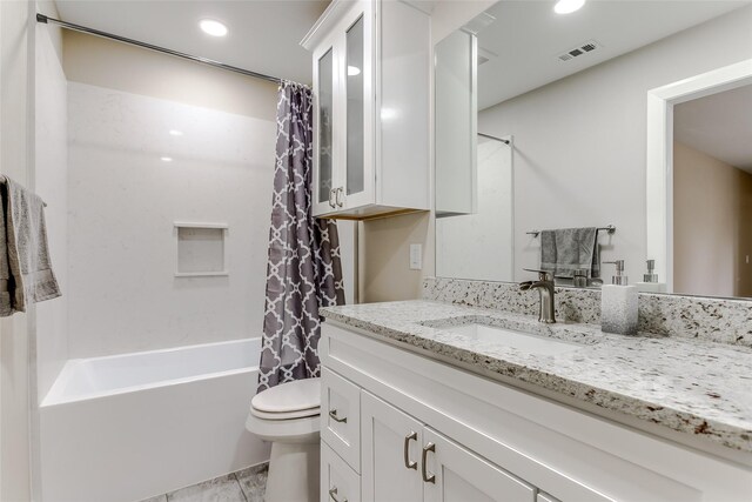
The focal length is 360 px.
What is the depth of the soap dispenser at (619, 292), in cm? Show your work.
Edge pixels: (619, 259), (619, 334)
True span ≈ 18.8 cm
Span in pixels = 334 - 259 = 75 px
Distance from the camera = focal length * true span / span in pixels = 360 * 18.8 / 75 = 90.2 cm
